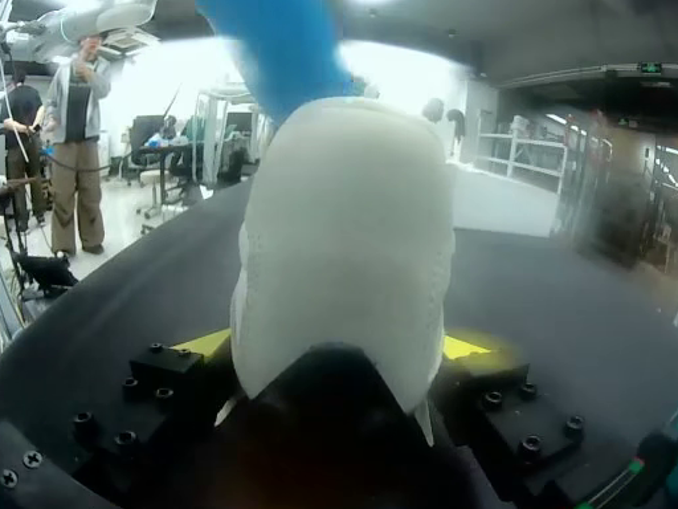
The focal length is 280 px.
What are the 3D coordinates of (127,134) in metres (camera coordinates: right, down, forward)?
(-4.016, -2.178, 3.814)

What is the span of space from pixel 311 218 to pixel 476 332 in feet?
0.545

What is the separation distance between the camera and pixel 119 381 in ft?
0.316

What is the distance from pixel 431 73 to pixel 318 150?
212.17 inches

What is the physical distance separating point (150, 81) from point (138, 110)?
0.591 metres

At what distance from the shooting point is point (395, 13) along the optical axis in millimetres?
3286

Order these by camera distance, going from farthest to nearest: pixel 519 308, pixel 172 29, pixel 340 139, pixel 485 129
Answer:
pixel 485 129 > pixel 172 29 > pixel 519 308 > pixel 340 139

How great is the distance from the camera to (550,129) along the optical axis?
3709 mm

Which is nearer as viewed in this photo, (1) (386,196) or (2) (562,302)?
(1) (386,196)

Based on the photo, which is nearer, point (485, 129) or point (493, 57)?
point (493, 57)

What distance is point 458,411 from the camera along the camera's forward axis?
0.070m

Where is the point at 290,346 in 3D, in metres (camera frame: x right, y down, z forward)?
(-0.013, 0.025, 0.072)

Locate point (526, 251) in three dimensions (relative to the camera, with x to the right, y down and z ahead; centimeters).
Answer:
(29.6, 0.1, 37.1)

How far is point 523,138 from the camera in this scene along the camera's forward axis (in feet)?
10.703

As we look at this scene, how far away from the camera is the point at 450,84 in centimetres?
417.9

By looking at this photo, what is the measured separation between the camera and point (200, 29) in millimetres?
3203

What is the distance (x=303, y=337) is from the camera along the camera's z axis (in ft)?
0.235

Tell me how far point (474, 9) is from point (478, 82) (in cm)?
184.0

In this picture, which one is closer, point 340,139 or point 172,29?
point 340,139

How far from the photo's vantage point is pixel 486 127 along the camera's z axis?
4.485m

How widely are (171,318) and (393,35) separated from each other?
210.12 inches

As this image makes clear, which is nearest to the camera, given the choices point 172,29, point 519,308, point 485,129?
point 519,308
